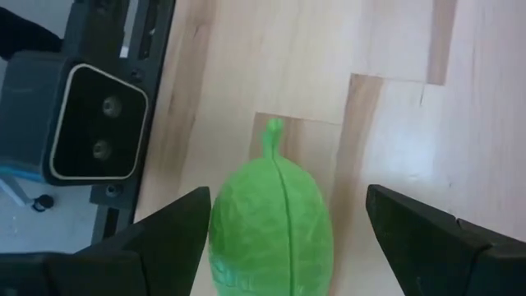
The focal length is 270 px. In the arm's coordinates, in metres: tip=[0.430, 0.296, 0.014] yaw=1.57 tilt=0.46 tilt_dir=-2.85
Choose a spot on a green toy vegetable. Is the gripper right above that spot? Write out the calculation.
Green toy vegetable: at (271, 226)
Where the gripper would land: (289, 194)
Gap right in the image ≈ -0.005 m
Gap up in the image ≈ -0.010 m
Image right, in the arm's axes = (cos(yaw), sin(yaw)) = (cos(1.57), sin(1.57)) = (0.001, 1.000)
Image up, in the arm's axes = (-sin(yaw), cos(yaw)) = (-1.000, 0.001)
Move = gap right × image right + gap up × image up = -0.005 × (0.001, 1.000) + (-0.010) × (-1.000, 0.001) = (0.010, -0.005) m
Target = tip + move = (0.430, 0.296) + (0.010, -0.005) = (0.440, 0.291) m
Length of the move = √(0.010² + (-0.005)²) = 0.011 m
Lined up (within 0.02 m)? 0.011 < 0.02, so yes
